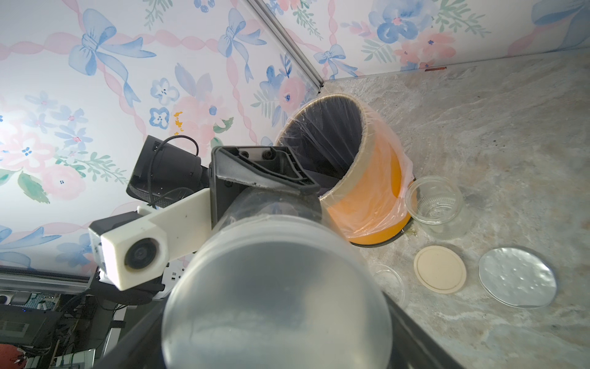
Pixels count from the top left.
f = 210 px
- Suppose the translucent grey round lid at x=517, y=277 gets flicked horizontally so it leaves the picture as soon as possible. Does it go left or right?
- right
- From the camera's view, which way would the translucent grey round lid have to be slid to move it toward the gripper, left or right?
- left
